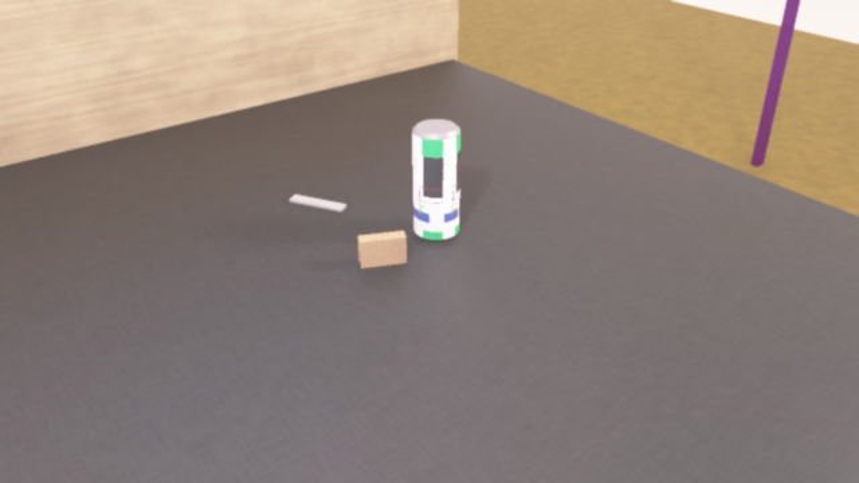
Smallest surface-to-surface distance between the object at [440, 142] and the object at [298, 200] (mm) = 103
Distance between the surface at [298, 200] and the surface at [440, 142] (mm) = 241
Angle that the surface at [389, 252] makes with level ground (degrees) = 90
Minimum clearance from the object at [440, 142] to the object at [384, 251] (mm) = 41
